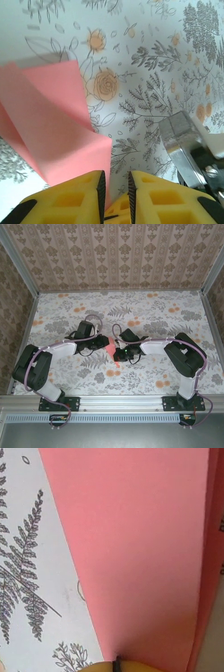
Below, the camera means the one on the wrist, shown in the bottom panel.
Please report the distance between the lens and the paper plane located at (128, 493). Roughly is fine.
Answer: It's about 74 millimeters away.
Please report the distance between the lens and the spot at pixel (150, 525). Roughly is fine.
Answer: It's about 73 millimeters away.
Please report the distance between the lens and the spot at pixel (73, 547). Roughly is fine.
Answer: It's about 90 millimeters away.
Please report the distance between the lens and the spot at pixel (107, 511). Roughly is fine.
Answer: It's about 79 millimeters away.
